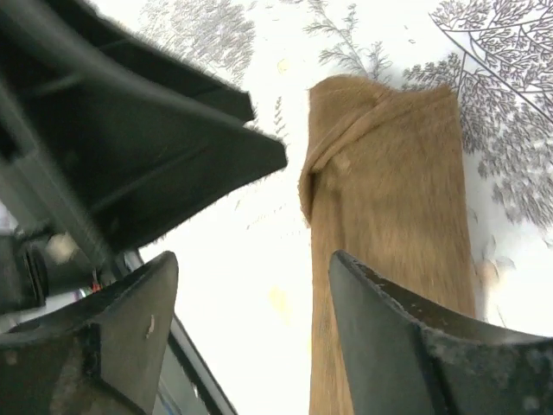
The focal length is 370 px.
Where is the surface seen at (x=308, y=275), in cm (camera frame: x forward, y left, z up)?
(24.5, -2.1, -4.4)

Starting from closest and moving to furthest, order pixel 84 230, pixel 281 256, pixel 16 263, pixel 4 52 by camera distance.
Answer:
pixel 4 52
pixel 84 230
pixel 281 256
pixel 16 263

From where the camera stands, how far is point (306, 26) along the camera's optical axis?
0.224 m

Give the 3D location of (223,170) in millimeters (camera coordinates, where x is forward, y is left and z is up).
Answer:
(143, 21, 14)

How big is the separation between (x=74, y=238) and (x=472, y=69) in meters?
0.179

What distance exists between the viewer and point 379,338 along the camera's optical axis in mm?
91

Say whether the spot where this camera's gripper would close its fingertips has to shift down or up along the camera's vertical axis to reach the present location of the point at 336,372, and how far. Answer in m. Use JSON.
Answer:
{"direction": "down", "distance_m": 0.075}

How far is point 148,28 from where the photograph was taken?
1.065 feet

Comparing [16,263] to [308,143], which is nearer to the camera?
[308,143]

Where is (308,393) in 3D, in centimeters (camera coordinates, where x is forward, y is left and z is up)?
(25.7, -2.2, -12.8)

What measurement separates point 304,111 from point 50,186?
0.520ft

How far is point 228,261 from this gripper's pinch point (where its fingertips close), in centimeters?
14.8

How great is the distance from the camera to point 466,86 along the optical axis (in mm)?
175

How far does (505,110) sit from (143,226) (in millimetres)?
160

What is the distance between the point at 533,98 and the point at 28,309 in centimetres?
43.3

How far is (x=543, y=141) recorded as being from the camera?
160 mm

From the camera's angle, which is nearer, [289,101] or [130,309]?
[130,309]

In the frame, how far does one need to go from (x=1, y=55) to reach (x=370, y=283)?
115 millimetres

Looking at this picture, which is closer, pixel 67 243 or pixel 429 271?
pixel 67 243

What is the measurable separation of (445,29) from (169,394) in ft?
1.263

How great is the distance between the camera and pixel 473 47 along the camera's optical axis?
17.2 cm

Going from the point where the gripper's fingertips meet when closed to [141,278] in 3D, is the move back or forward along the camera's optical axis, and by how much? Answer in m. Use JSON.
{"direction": "back", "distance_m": 0.042}

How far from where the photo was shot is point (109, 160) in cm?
12.2

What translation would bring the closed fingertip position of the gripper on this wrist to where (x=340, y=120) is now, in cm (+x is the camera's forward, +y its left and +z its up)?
(3.5, -4.1, 6.2)

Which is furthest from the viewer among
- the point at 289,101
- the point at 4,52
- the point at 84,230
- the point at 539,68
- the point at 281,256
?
the point at 281,256

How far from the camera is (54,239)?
12.6 centimetres

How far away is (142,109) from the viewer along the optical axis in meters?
0.117
